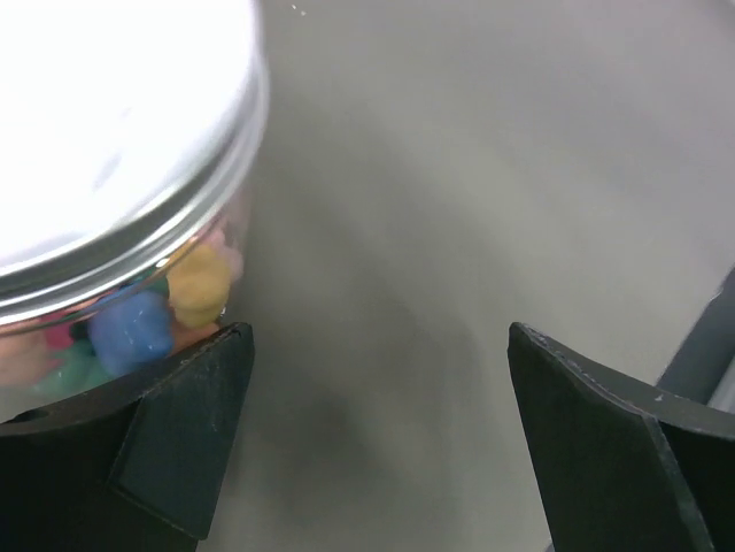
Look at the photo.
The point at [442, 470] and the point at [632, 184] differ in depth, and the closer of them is the point at [442, 470].
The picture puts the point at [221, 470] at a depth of 12 cm.
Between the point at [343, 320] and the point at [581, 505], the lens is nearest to the point at [581, 505].
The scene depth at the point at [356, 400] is 15 cm.
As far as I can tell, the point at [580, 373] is 10 cm from the camera.
